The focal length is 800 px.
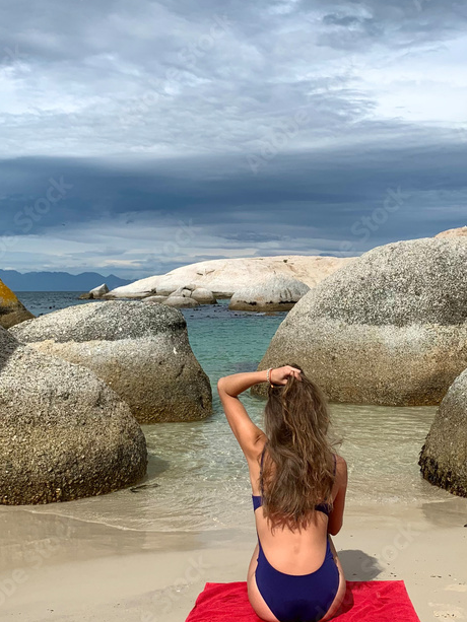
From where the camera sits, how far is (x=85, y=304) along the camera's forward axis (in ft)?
40.1

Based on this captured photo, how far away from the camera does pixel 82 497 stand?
7.12 meters

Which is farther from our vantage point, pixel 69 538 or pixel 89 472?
pixel 89 472

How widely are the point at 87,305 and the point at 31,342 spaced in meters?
0.98

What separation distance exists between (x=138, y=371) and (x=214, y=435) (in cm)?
155

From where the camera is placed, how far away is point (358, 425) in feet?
34.6

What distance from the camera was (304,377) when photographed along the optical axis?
14.3ft

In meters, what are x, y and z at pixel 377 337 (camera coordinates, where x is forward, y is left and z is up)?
(11.98, -2.17, -0.40)

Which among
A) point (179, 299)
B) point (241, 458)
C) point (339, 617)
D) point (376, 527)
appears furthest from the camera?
point (179, 299)

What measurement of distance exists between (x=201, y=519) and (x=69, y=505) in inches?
44.9

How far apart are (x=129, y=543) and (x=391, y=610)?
7.74 feet

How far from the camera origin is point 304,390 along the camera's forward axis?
4310mm

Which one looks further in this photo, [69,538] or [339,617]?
[69,538]

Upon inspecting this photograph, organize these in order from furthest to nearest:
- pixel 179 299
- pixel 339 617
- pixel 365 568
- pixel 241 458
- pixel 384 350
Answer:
pixel 179 299
pixel 384 350
pixel 241 458
pixel 365 568
pixel 339 617

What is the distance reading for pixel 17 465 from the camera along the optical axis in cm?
686

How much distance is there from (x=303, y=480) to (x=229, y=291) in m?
57.1

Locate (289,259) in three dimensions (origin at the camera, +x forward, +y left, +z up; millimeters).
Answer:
(66734, -4733, 4333)

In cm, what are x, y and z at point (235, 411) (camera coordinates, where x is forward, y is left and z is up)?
(474, -1, -59)

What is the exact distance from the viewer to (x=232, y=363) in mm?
17922

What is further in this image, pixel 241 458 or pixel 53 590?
pixel 241 458

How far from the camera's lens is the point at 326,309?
12.5 meters

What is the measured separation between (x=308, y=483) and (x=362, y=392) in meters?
7.82

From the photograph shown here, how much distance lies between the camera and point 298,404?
4.30m
